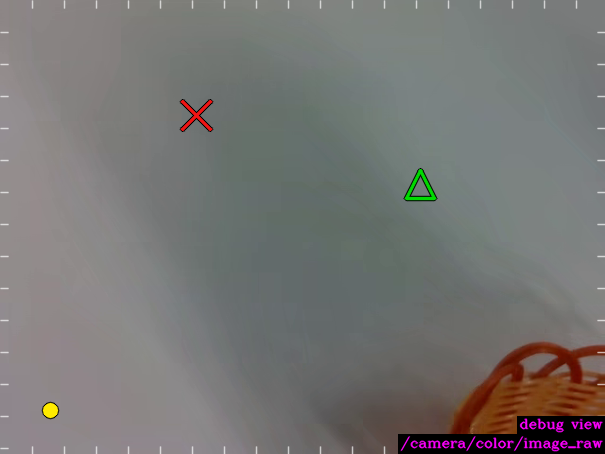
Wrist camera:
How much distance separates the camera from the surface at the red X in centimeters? 25
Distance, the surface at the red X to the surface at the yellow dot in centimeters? 13
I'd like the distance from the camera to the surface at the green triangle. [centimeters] 27
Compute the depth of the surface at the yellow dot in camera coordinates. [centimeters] 19
